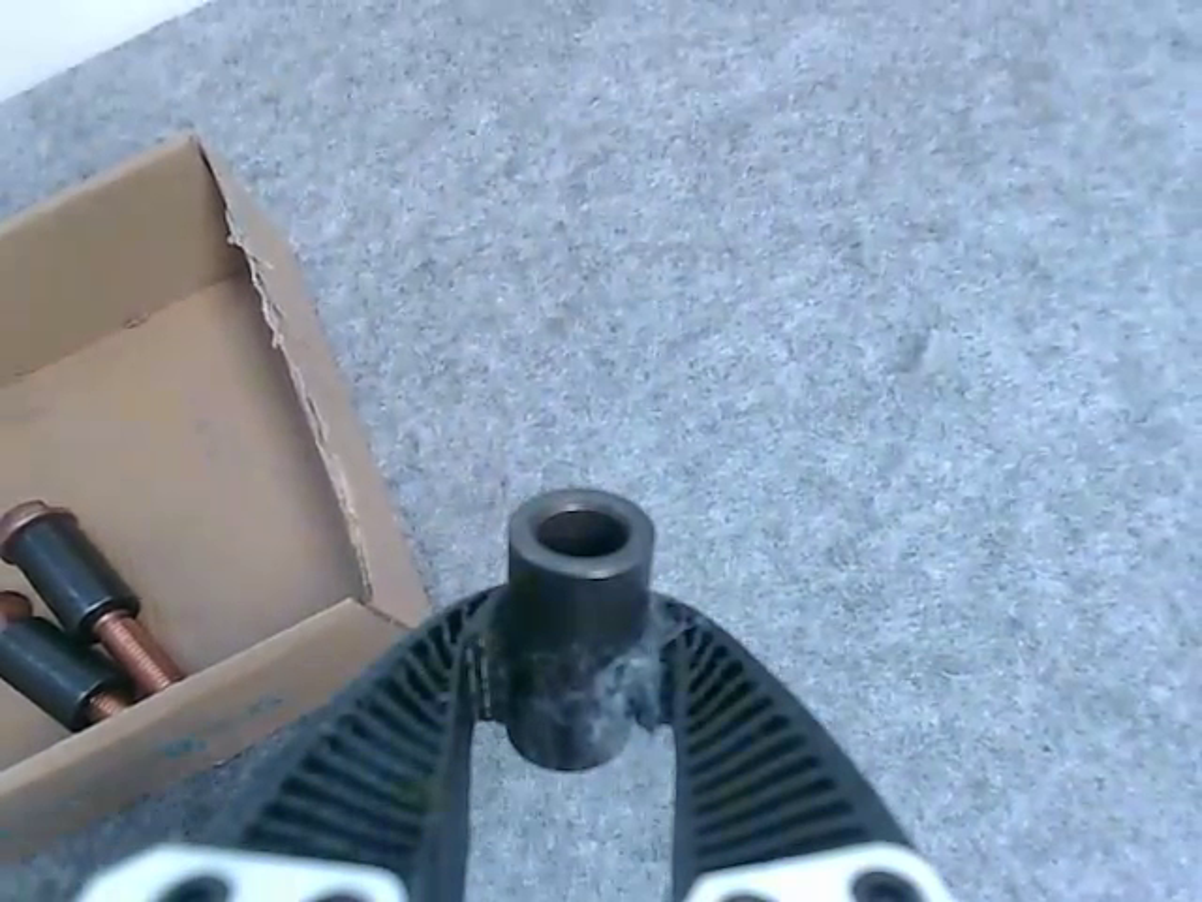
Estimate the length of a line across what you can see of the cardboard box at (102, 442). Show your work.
Real size ≈ 15.8 cm
Edges: (14, 220), (227, 756)
Size in the image = sqrt((227 - 14)^2 + (756 - 220)^2) = 577 px
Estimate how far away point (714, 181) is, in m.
0.27
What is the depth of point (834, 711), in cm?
20.7
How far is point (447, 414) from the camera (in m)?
0.25
